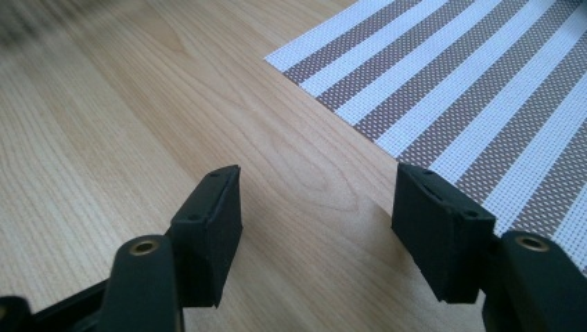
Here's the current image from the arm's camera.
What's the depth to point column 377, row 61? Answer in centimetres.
15.1
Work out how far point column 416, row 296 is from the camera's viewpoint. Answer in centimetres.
9.5
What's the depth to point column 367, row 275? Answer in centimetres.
9.8
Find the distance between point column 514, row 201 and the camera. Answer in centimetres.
11.1
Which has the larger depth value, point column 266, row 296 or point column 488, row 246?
point column 266, row 296
